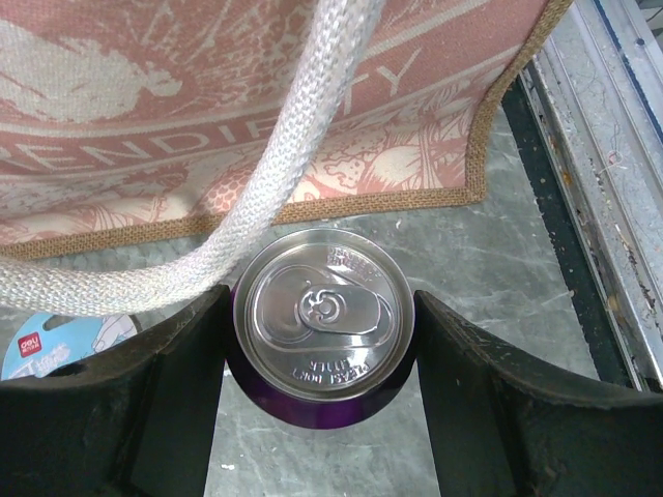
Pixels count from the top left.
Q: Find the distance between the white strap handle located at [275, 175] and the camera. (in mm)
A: Approximately 95mm.
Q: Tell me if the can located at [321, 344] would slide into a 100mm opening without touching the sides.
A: Yep
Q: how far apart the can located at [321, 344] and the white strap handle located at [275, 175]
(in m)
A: My estimate is 0.050m.
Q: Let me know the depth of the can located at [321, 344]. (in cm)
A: Close to 11.6cm.
